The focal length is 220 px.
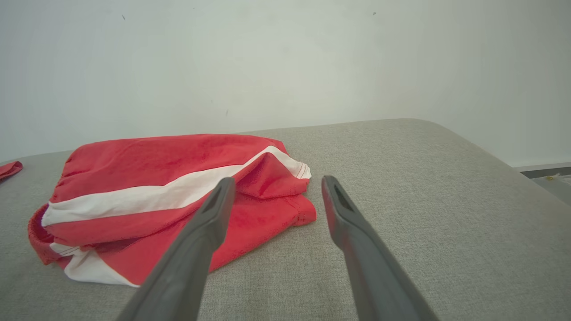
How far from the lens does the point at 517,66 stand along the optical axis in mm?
566

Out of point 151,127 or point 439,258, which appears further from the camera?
point 151,127

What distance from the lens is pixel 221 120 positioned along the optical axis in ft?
2.093

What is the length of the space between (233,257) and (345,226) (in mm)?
148

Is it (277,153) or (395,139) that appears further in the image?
(395,139)

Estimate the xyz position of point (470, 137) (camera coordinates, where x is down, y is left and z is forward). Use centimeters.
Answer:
(-13.0, -59.1, 67.8)

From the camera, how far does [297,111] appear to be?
0.630m

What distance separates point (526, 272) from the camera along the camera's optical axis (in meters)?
0.176

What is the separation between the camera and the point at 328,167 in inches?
12.39

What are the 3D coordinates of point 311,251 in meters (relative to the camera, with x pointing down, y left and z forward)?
(0.071, -0.025, 0.209)

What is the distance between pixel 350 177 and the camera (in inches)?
11.56

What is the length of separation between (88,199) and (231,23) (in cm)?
50.2

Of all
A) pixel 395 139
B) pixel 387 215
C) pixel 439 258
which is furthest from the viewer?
pixel 395 139

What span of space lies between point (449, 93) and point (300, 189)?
2.070ft

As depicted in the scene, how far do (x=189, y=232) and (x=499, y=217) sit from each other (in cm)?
30.3

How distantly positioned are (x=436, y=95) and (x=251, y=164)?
0.637 metres

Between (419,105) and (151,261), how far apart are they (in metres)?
0.728

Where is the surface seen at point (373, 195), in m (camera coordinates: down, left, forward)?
(0.021, -0.105, 0.262)

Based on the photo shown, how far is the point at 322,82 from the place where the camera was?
590mm

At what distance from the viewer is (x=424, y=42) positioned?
54.0cm

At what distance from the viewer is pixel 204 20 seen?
50.5 centimetres

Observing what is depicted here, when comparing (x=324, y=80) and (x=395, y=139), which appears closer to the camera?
(x=395, y=139)

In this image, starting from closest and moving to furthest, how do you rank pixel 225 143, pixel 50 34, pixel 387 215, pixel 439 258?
1. pixel 439 258
2. pixel 387 215
3. pixel 225 143
4. pixel 50 34
